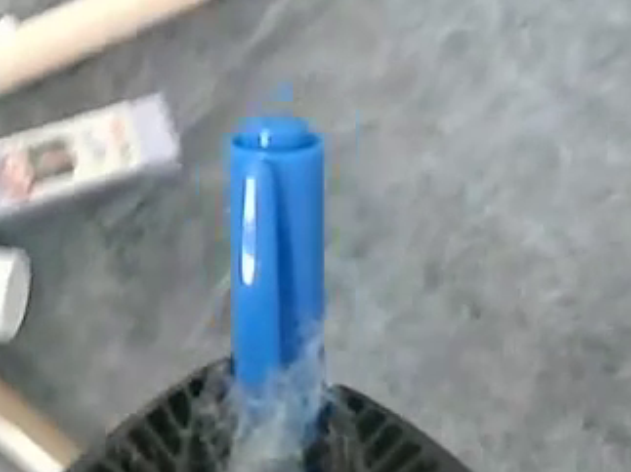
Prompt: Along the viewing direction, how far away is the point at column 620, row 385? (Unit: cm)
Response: Roughly 22.1 centimeters from the viewpoint.

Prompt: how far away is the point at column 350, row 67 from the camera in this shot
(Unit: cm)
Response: Roughly 23.1 centimeters from the viewpoint.

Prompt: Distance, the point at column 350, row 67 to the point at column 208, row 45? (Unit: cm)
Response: I'd say 3.7 centimeters.

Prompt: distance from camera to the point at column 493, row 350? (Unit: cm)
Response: It's roughly 22.1 centimeters from the lens.

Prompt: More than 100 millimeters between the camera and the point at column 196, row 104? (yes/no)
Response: Yes.

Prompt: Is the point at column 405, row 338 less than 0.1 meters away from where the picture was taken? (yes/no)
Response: No.

